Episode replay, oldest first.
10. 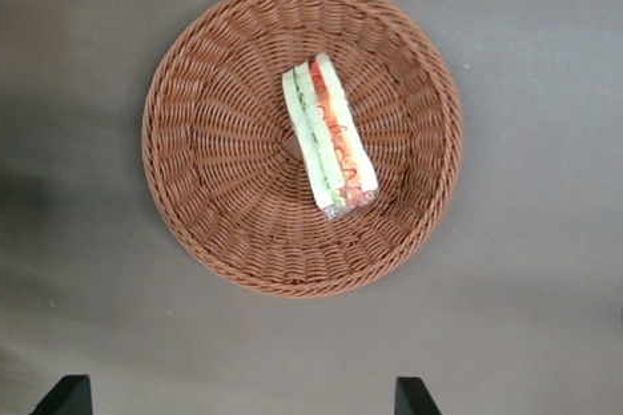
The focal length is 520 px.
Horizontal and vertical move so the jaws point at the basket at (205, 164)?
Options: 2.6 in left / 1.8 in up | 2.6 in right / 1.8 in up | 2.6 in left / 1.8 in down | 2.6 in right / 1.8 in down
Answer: 2.6 in left / 1.8 in up
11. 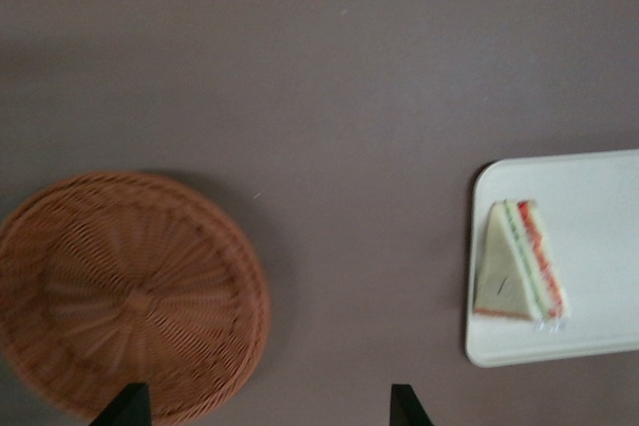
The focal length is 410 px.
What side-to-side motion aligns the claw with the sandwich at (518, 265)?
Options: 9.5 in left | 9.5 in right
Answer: 9.5 in right
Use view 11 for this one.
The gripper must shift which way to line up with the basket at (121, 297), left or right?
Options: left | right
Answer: left
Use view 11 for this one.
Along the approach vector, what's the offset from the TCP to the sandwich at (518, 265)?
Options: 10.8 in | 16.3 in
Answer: 10.8 in
